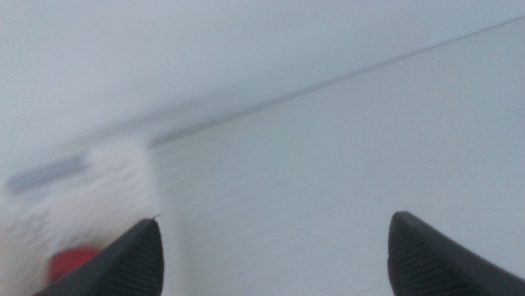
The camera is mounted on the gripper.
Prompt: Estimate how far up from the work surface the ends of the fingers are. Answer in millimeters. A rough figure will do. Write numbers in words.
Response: Three hundred one millimetres

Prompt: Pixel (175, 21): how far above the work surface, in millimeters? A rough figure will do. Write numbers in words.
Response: One hundred seventy-two millimetres

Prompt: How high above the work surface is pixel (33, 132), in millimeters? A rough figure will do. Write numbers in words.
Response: Eighty-four millimetres

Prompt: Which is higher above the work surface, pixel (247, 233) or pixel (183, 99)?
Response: Pixel (183, 99)

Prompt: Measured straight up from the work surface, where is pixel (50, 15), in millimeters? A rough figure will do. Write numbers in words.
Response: Two hundred eighteen millimetres

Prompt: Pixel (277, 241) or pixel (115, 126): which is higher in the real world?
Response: Pixel (115, 126)

